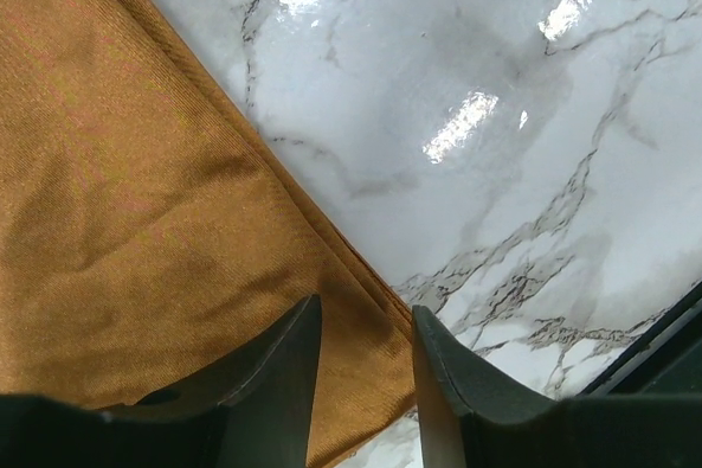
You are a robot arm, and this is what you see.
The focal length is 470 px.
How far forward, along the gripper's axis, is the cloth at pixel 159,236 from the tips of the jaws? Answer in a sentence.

The along-axis distance from the fingertips to the cloth at pixel 159,236 works out to 25 mm.

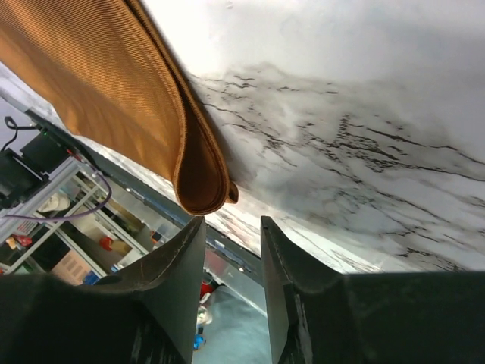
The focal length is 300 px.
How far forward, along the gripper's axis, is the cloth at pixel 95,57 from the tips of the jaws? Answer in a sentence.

The along-axis distance from the fingertips to the cloth at pixel 95,57 works out to 54 mm.

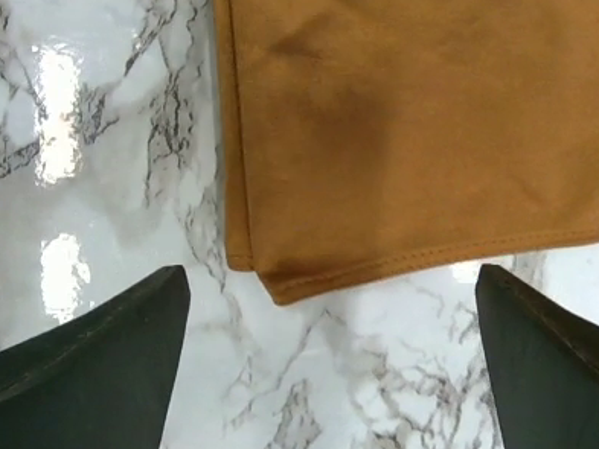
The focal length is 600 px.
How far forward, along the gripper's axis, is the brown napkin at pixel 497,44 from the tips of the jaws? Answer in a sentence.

The along-axis distance from the fingertips to the brown napkin at pixel 497,44 works out to 94 mm.

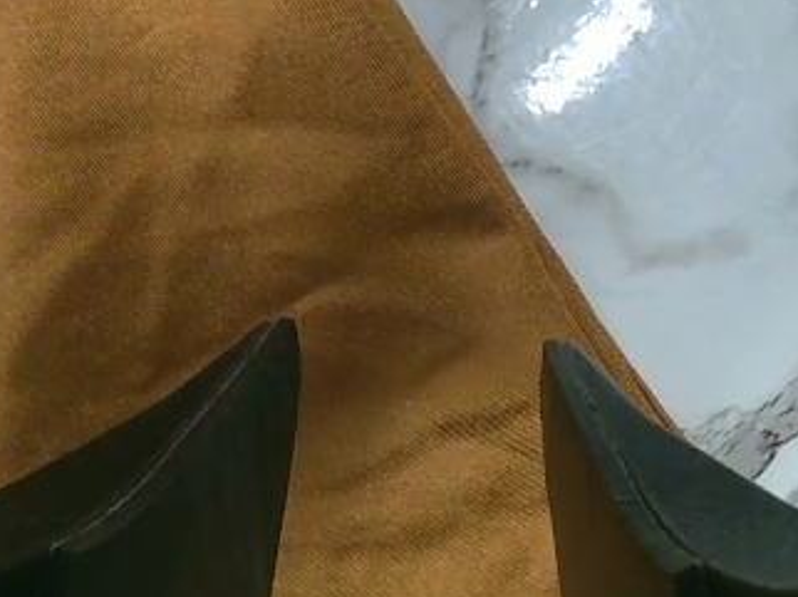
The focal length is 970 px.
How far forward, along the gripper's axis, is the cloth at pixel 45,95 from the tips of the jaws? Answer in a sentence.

The along-axis distance from the fingertips to the cloth at pixel 45,95 works out to 38 mm.

